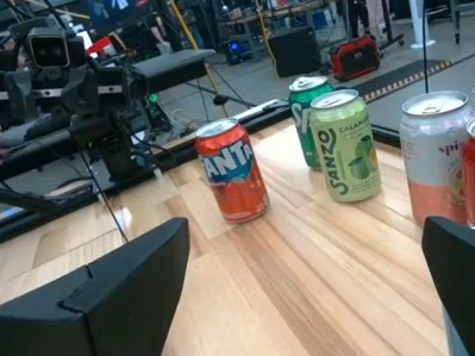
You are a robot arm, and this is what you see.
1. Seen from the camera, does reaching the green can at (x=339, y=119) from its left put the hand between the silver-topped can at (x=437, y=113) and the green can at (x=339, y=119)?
No
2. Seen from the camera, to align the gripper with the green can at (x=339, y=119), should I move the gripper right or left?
Right
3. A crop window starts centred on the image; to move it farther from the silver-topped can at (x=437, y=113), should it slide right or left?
Left
